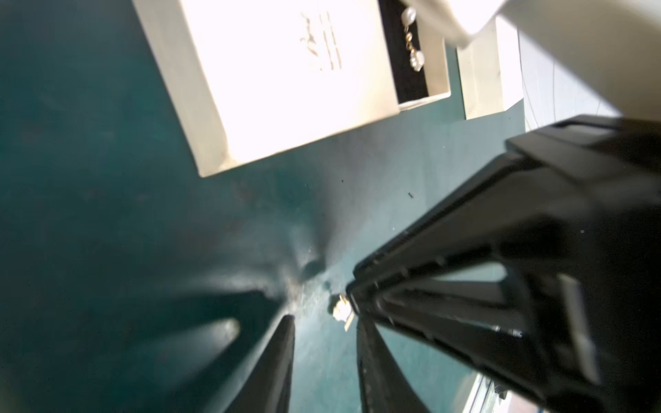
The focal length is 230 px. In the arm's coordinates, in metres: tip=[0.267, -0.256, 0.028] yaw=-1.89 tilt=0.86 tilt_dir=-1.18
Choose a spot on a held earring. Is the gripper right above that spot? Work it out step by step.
Held earring: pixel (341, 310)
Going straight down, the gripper lands at: (303, 317)
Error right in the image ≈ 0.023 m
Error up in the image ≈ -0.002 m
Image right, in the arm's axes = (cos(yaw), sin(yaw)) = (cos(-1.89), sin(-1.89)) = (-0.314, -0.949)
Image up, in the arm's axes = (-sin(yaw), cos(yaw)) = (0.949, -0.314)
Move = error right × image right + error up × image up = 0.023 × (-0.314, -0.949) + (-0.002) × (0.949, -0.314) = (-0.009, -0.021) m
New position = tip + move = (0.267, -0.256) + (-0.009, -0.021) = (0.258, -0.277) m
Length of the move = √((-0.009)² + (-0.021)²) = 0.023 m
Lined up (within 0.02 m)? 0.023 ≥ 0.02, so no
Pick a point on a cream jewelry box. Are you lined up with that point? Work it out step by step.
Cream jewelry box: pixel (285, 71)
Going straight down, the gripper lands at: (303, 317)
Error right in the image ≈ -0.031 m
Error up in the image ≈ 0.082 m
Image right, in the arm's axes = (cos(yaw), sin(yaw)) = (cos(-1.89), sin(-1.89)) = (-0.314, -0.949)
Image up, in the arm's axes = (-sin(yaw), cos(yaw)) = (0.949, -0.314)
Move = error right × image right + error up × image up = -0.031 × (-0.314, -0.949) + 0.082 × (0.949, -0.314) = (0.088, 0.004) m
New position = tip + move = (0.267, -0.256) + (0.088, 0.004) = (0.355, -0.252) m
Length of the move = √(0.088² + 0.004²) = 0.088 m
Lined up (within 0.02 m)? 0.088 ≥ 0.02, so no
